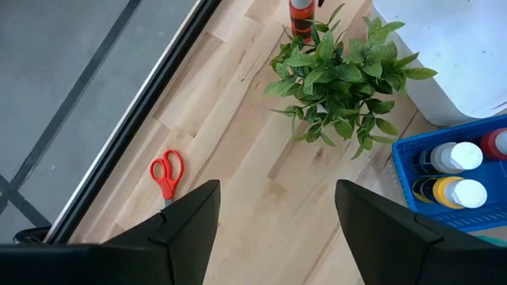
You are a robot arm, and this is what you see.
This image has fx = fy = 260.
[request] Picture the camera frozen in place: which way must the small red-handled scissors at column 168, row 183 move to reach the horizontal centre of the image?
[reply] right
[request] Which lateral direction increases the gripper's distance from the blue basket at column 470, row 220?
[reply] left
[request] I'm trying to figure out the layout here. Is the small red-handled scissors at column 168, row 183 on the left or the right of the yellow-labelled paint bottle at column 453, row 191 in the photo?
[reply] left
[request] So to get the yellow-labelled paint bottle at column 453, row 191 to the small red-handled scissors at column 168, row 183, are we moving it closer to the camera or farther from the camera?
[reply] farther
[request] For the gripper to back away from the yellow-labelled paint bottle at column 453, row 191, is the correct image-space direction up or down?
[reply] up
